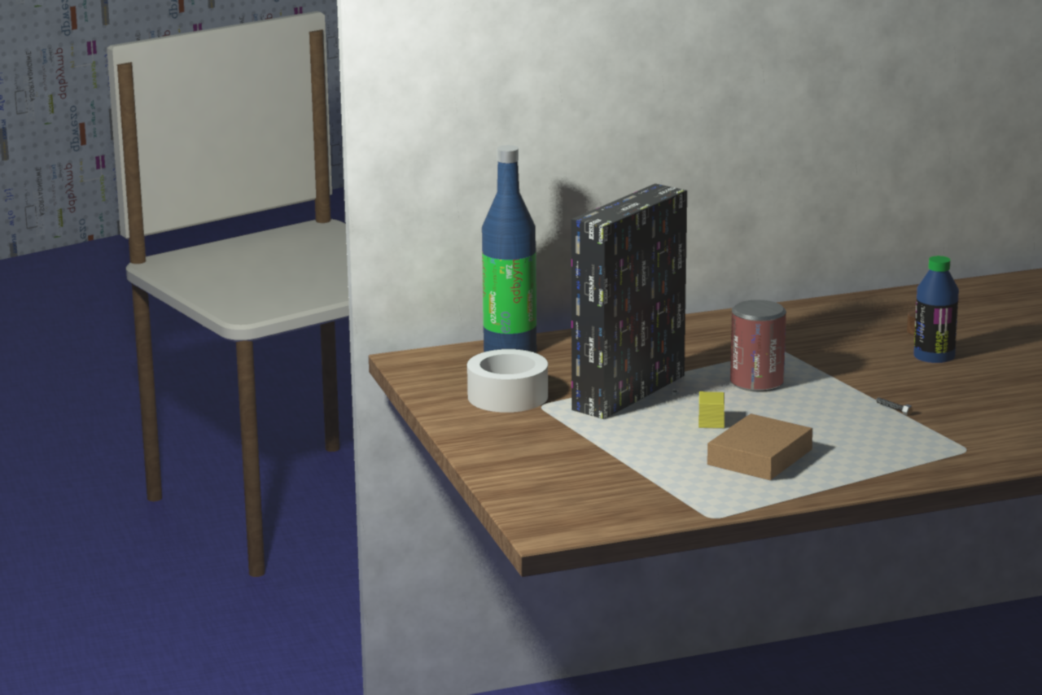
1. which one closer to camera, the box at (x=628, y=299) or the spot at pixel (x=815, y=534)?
the box at (x=628, y=299)
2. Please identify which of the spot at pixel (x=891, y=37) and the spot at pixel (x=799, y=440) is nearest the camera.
the spot at pixel (x=799, y=440)
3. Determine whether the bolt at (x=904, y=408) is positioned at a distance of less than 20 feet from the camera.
yep
